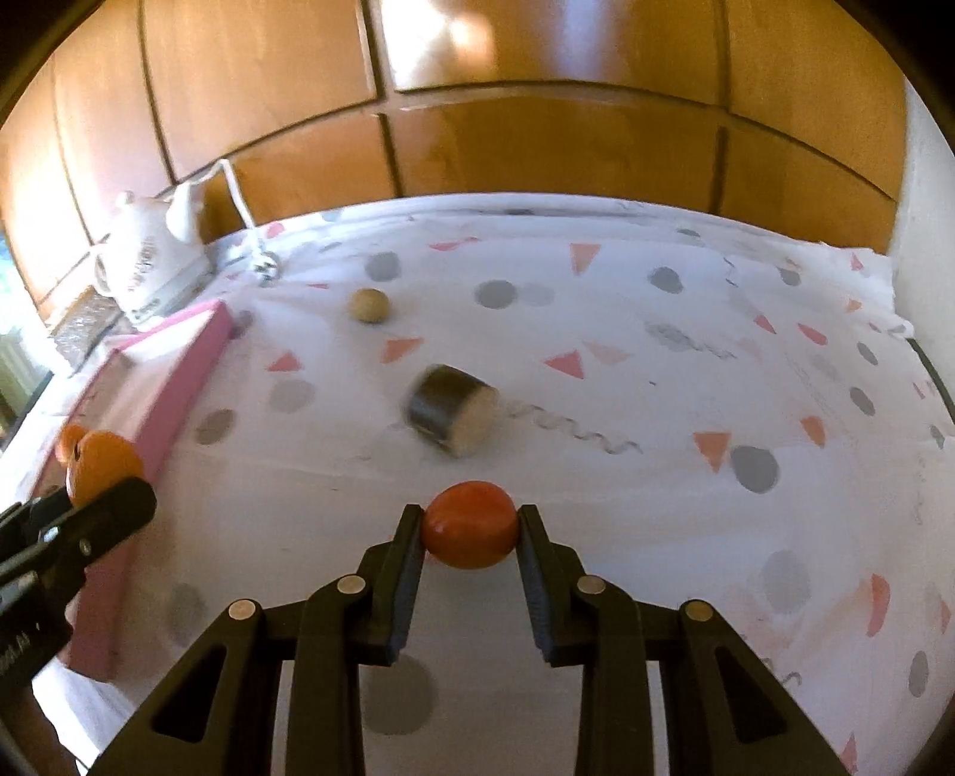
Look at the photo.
- Do you know how wide the red-orange tomato-like fruit near 469,526 is?
- approx. 1.2 inches
- What distance separates the white floral kettle from the camera?
- approx. 12.9 inches
